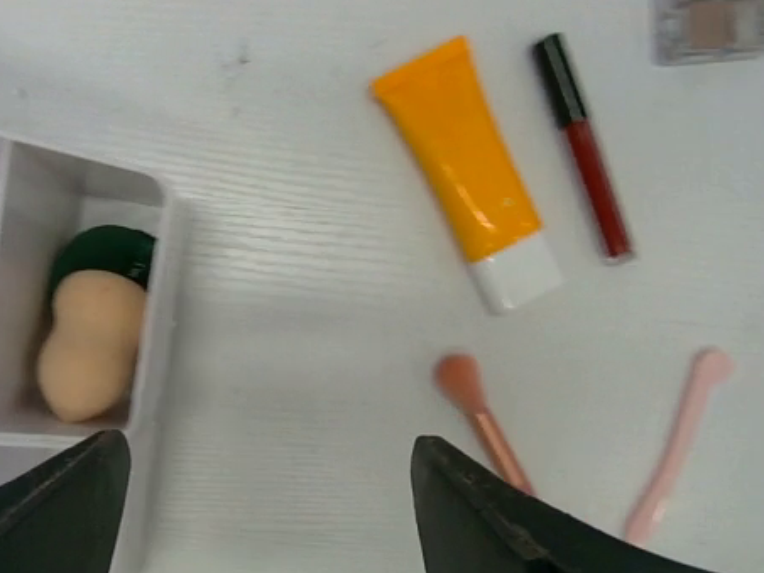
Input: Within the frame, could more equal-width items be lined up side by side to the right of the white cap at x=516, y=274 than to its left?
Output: no
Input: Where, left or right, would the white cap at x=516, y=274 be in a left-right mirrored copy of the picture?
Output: left
